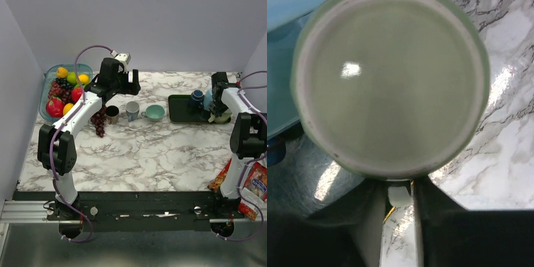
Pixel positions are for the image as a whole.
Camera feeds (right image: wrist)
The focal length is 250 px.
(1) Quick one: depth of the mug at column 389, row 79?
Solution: Maybe 4.1 in.
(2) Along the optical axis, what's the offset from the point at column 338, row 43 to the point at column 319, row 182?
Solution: By about 4.6 in.
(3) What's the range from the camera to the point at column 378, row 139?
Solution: It's 4.3 in away.
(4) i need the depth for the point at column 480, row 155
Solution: Maybe 8.1 in.
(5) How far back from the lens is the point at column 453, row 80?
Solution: That's 4.1 in.
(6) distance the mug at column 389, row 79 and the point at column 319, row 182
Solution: 5.7 in
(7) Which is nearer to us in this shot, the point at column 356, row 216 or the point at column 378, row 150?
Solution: The point at column 356, row 216, I think.
